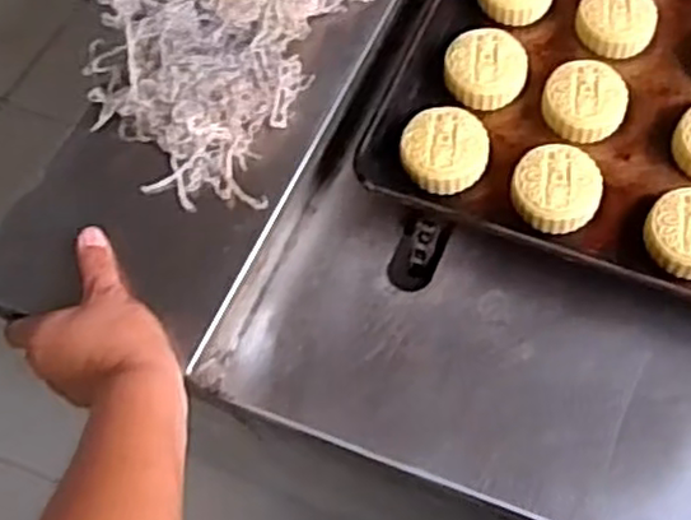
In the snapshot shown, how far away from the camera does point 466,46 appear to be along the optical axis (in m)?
0.65

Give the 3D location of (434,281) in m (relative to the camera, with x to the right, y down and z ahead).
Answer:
(0.070, 0.016, 0.633)

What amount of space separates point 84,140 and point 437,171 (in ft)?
0.84

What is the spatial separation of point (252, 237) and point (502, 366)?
0.20 m

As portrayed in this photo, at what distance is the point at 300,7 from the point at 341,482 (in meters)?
0.91

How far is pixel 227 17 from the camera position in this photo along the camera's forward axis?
2.065ft

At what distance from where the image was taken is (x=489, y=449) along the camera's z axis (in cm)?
57.9

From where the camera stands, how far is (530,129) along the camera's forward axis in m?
0.66

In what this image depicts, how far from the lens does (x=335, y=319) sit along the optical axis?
62.8cm

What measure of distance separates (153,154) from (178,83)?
0.06 metres

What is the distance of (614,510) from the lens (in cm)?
54.6

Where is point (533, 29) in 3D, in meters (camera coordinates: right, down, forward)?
(0.164, -0.201, 0.686)

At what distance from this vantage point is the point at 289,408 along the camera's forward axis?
1.989 ft

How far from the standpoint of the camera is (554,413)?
0.58m

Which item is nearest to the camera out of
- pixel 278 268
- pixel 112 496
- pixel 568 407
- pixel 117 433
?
pixel 112 496

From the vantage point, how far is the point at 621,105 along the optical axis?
0.62 m

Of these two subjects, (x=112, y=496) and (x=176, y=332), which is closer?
(x=112, y=496)

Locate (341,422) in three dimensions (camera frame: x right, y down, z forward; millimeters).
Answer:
(0, 113, 595)

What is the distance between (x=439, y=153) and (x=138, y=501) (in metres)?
0.32

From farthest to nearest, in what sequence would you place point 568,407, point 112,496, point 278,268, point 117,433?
point 278,268
point 568,407
point 117,433
point 112,496

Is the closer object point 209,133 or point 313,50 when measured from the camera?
point 209,133

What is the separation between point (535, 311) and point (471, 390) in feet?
0.25

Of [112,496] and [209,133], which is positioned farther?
[209,133]
